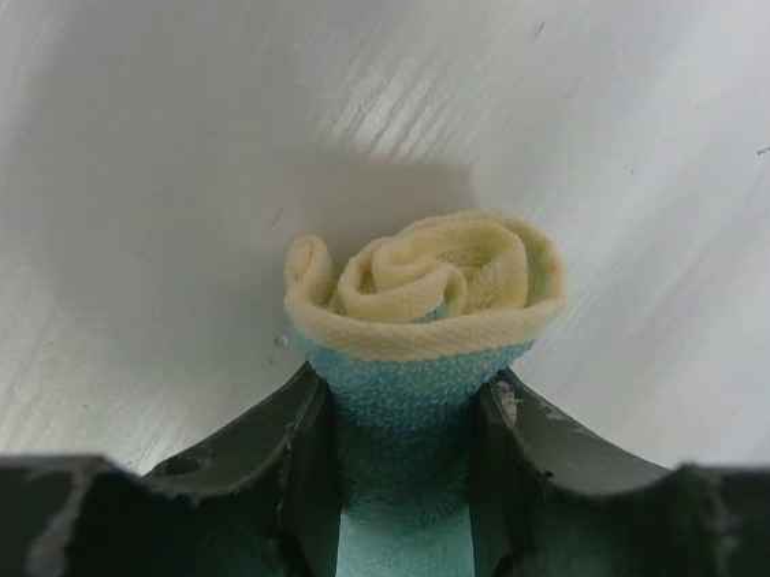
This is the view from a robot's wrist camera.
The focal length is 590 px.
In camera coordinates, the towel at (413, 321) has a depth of 11.1 centimetres.
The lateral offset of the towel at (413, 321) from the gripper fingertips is 0.2 centimetres to the right.
